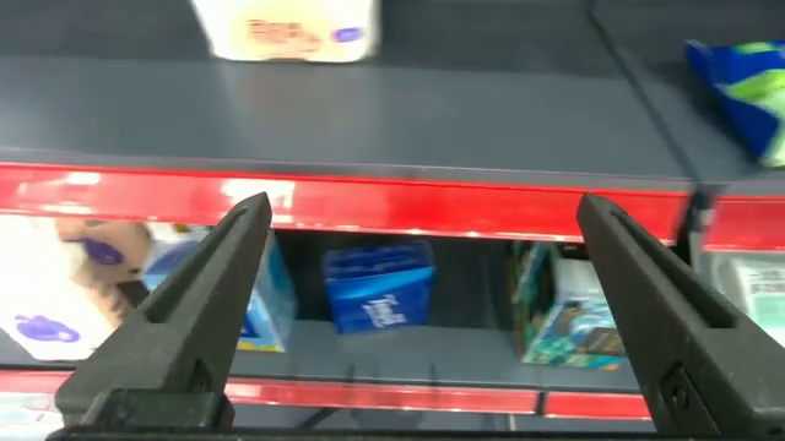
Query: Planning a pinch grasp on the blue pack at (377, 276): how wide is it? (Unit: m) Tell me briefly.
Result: Maybe 0.137 metres.
